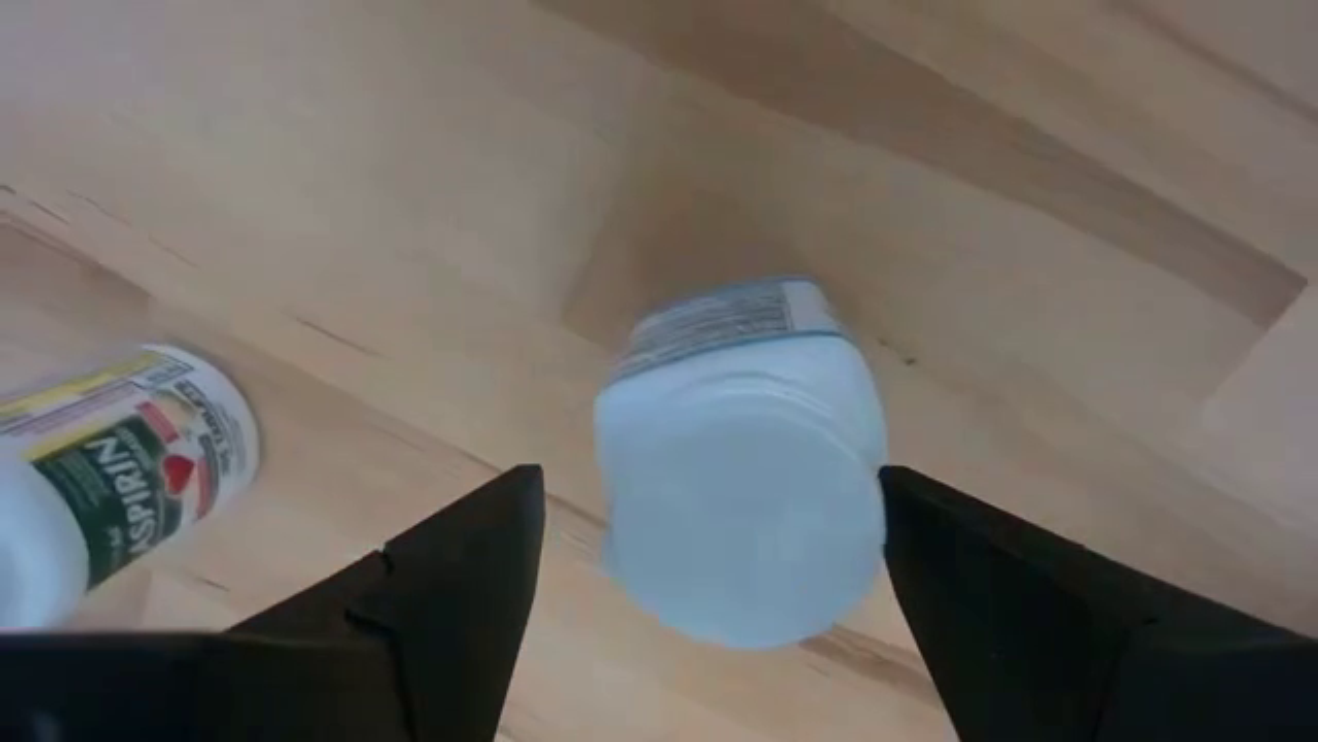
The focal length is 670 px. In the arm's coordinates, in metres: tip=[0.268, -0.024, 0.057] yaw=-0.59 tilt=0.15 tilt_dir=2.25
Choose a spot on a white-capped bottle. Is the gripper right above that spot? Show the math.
White-capped bottle: pixel (746, 479)
Going straight down, the gripper lands at: (718, 491)
Gap right in the image: about 0.004 m
Gap up in the image: about 0.010 m
Image right, in the arm's axes = (cos(yaw), sin(yaw)) = (cos(-0.59), sin(-0.59)) = (0.831, -0.556)
Image up, in the arm's axes = (-sin(yaw), cos(yaw)) = (0.556, 0.831)
Move = gap right * image right + gap up * image up = 0.004 * (0.831, -0.556) + 0.010 * (0.556, 0.831) = (0.009, 0.006) m
Goal = tip + move = (0.268, -0.024) + (0.009, 0.006) = (0.277, -0.018) m
Length of the move = sqrt(0.009^2 + 0.006^2) = 0.011 m
Lined up (within 0.02 m)? 0.011 < 0.02, so yes
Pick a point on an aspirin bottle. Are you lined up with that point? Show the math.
Aspirin bottle: pixel (114, 495)
Going straight down, the gripper lands at: (718, 491)
Gap right in the image: about -0.134 m
Gap up in the image: about -0.019 m
Image right, in the arm's axes = (cos(yaw), sin(yaw)) = (cos(-0.59), sin(-0.59)) = (0.831, -0.556)
Image up, in the arm's axes = (-sin(yaw), cos(yaw)) = (0.556, 0.831)
Move = gap right * image right + gap up * image up = -0.134 * (0.831, -0.556) + (-0.019) * (0.556, 0.831) = (-0.122, 0.059) m
Goal = tip + move = (0.268, -0.024) + (-0.122, 0.059) = (0.146, 0.035) m
Length of the move = sqrt((-0.122)^2 + 0.059^2) = 0.136 m
Lined up (within 0.02 m)? 0.136 >= 0.02, so no
